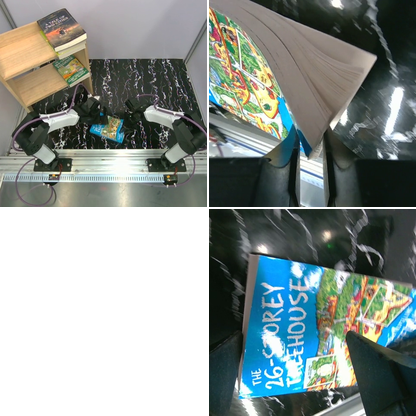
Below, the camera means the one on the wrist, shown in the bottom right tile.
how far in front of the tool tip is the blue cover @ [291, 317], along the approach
0.3in

